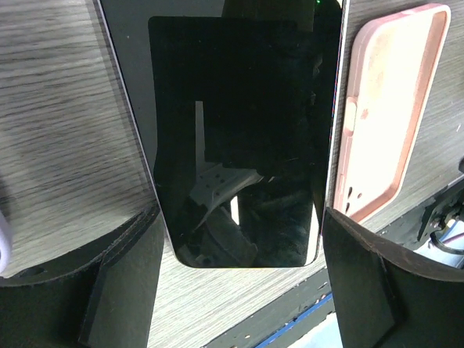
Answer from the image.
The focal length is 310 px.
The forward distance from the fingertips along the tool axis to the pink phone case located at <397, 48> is 0.102m.
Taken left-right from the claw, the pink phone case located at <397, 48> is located 0.096m right.
